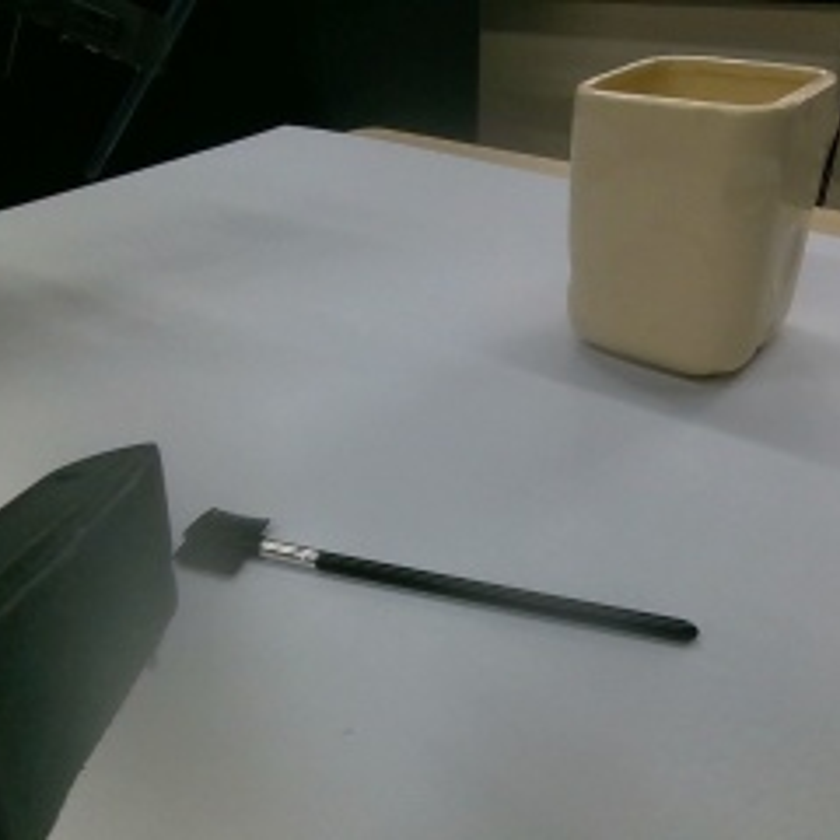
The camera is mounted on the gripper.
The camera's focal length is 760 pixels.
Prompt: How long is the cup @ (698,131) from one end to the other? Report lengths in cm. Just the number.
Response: 13.6

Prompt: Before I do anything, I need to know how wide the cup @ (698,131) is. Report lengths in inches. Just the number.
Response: 3.7

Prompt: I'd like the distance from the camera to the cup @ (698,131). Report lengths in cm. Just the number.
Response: 26.1

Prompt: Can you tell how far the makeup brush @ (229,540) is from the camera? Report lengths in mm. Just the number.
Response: 251

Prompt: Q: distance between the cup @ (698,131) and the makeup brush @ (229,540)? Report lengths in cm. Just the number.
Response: 21.1

